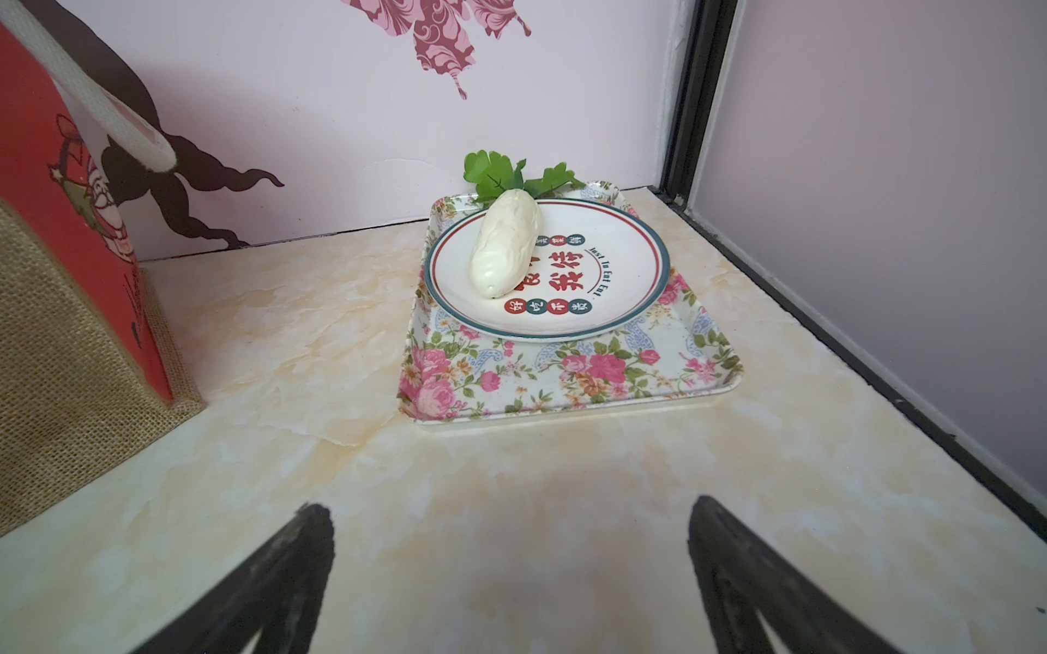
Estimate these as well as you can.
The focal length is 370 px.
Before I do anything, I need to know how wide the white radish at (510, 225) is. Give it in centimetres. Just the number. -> 4.5
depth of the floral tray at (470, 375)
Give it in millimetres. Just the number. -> 255
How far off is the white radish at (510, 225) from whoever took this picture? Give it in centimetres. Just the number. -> 30.0
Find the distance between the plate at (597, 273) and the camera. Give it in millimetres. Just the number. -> 319
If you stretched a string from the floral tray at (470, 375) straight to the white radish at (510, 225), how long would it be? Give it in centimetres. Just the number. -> 11.9
